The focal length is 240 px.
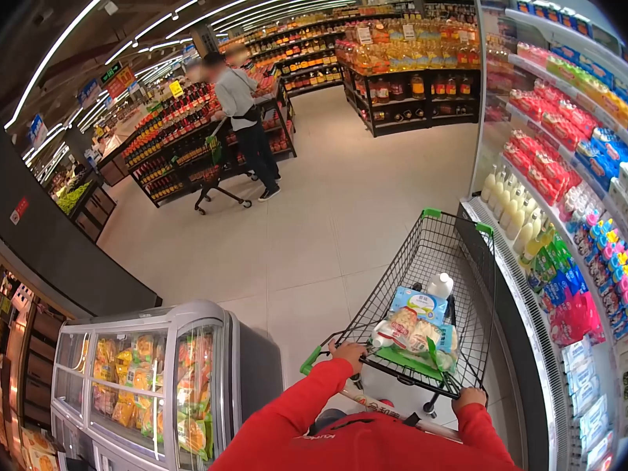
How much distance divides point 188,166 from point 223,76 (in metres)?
1.61

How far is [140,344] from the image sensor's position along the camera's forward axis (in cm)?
100.7

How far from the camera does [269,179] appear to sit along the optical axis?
2.61 meters

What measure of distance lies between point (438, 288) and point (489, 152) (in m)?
0.88

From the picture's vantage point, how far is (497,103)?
7.120 feet

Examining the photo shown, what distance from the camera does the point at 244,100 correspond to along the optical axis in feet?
5.86

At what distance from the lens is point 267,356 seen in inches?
51.29

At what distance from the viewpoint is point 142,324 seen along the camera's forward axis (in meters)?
0.87

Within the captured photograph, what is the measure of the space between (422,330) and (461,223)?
114.5 centimetres

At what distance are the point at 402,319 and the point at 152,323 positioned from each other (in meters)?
1.10

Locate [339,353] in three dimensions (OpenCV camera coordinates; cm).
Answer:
(6.8, 31.5, 59.5)

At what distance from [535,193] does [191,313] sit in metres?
1.70

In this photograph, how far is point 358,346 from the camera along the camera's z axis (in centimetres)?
60.4

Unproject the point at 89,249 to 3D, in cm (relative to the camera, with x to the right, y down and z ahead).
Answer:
(-202.3, 9.4, 148.1)

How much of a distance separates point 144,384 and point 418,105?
359.4cm

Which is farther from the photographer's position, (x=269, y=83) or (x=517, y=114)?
(x=269, y=83)

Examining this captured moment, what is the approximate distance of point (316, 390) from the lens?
42.8 cm

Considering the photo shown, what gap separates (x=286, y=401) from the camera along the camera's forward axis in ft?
1.25

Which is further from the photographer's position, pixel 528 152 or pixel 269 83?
pixel 269 83

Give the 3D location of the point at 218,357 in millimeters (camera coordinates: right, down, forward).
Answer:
(-400, 507, 868)
